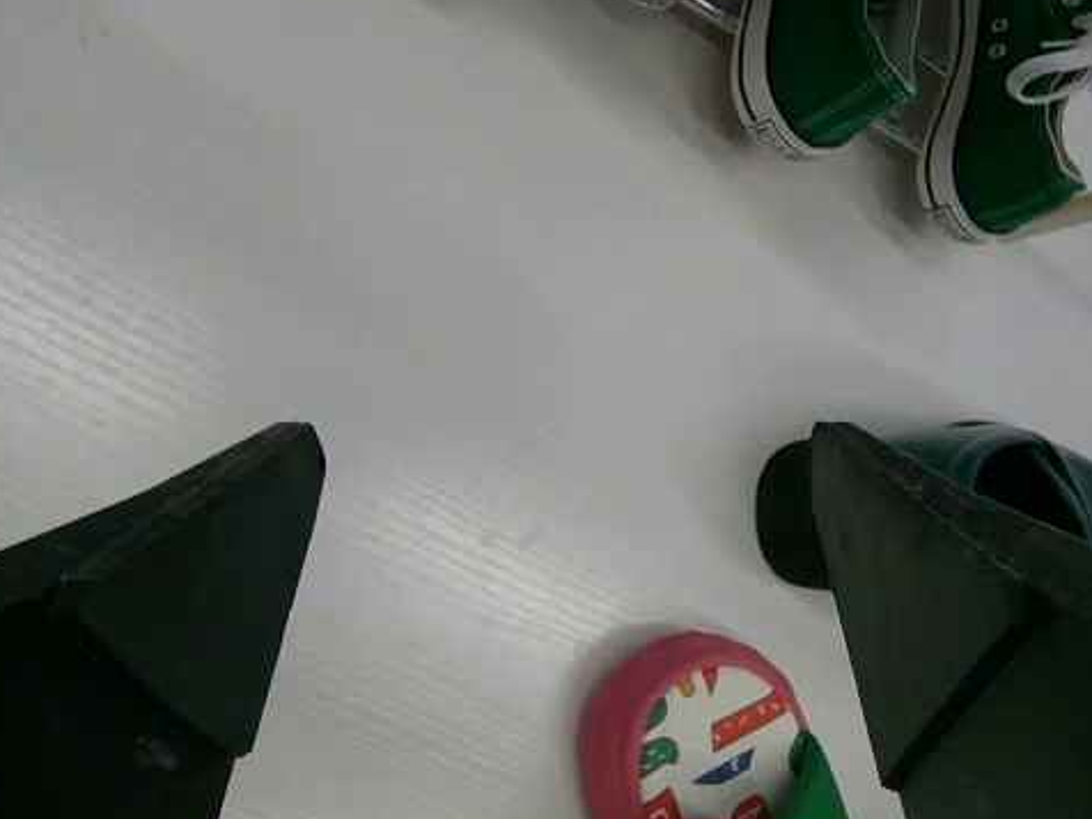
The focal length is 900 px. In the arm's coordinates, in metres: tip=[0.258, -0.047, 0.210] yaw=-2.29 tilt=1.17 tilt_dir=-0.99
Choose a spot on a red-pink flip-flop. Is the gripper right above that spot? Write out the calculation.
Red-pink flip-flop: at (707, 776)
Where the gripper would land: (278, 486)
Error right in the picture ≈ 0.169 m
Error up in the picture ≈ -0.114 m
Picture right, in the arm's axes = (cos(yaw), sin(yaw)) = (cos(-2.29), sin(-2.29)) = (-0.659, -0.752)
Picture up, in the arm's axes = (-sin(yaw), cos(yaw)) = (0.752, -0.659)
Move = error right × picture right + error up × picture up = 0.169 × (-0.659, -0.752) + (-0.114) × (0.752, -0.659) = (-0.197, -0.052) m
Goal = tip + move = (0.258, -0.047) + (-0.197, -0.052) = (0.061, -0.099) m
Length of the move = √((-0.197)² + (-0.052)²) = 0.204 m
Lined up (within 0.02 m)? 0.204 ≥ 0.02, so no
